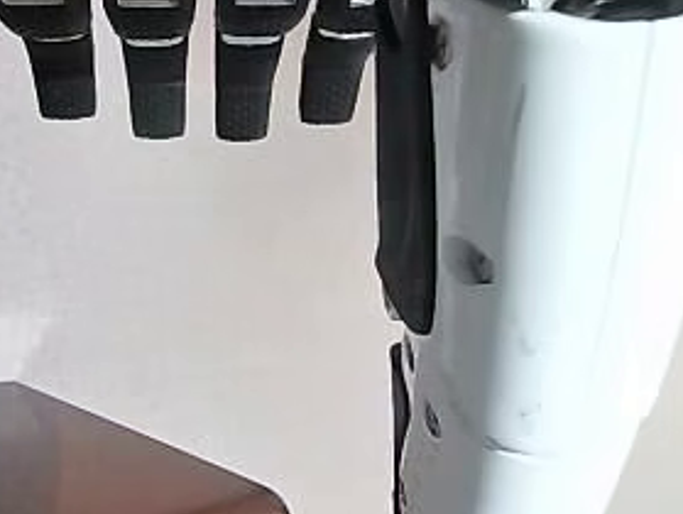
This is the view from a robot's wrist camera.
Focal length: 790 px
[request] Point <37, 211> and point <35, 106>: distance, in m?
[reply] 0.116 m
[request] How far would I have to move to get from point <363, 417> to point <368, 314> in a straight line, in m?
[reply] 0.161 m
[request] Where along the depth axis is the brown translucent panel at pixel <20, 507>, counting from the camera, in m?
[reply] 0.464 m
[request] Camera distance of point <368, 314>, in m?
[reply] 1.310 m
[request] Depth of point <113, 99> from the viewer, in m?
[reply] 0.899 m
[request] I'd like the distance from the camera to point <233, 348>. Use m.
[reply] 1.049 m
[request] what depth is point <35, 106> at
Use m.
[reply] 0.808 m
